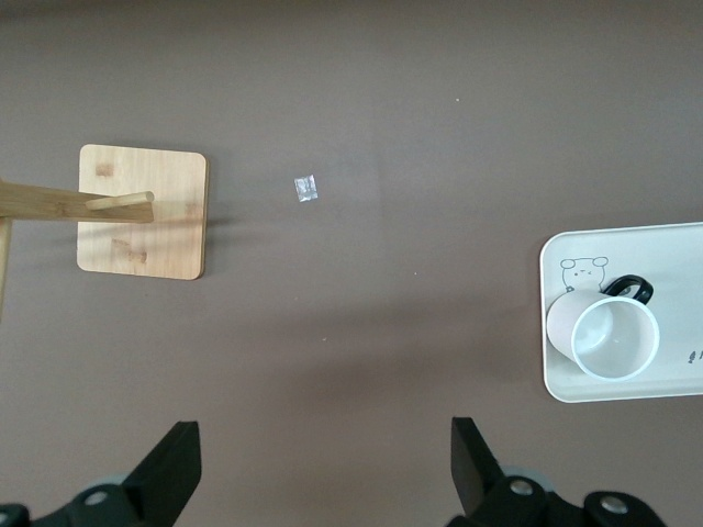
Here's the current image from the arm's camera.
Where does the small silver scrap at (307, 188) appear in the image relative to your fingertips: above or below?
Above.
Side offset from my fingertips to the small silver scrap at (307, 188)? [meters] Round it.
Left by 0.05 m.
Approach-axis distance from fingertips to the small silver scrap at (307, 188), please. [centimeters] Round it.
About 38 cm.
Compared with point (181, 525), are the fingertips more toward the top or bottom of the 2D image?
Top.
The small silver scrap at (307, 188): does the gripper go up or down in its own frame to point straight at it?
Up.
